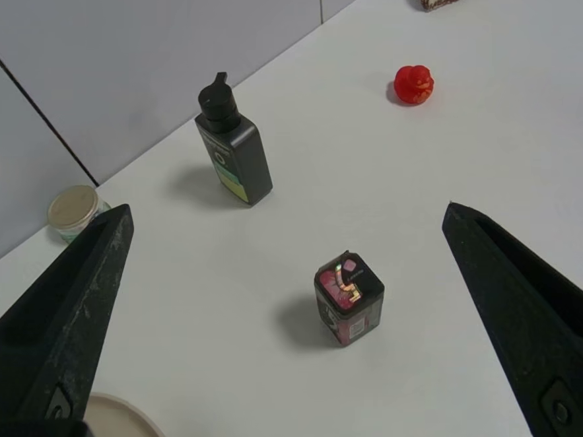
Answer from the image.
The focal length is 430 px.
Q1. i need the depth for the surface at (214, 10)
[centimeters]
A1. 50.6

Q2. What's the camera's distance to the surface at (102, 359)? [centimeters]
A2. 40.2

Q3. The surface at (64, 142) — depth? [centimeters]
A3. 46.8

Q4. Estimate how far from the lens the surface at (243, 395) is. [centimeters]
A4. 37.0

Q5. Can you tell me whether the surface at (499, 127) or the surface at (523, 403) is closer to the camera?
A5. surface at (523, 403)

